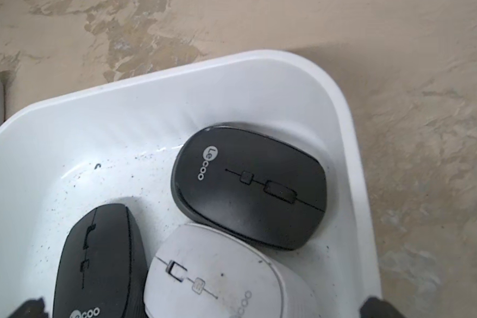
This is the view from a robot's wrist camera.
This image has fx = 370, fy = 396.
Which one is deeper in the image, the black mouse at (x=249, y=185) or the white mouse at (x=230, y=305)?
black mouse
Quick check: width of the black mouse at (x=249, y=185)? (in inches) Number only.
2.3
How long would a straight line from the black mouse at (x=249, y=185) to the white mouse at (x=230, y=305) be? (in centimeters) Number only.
6.0
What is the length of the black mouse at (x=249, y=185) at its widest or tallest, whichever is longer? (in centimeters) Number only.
9.3
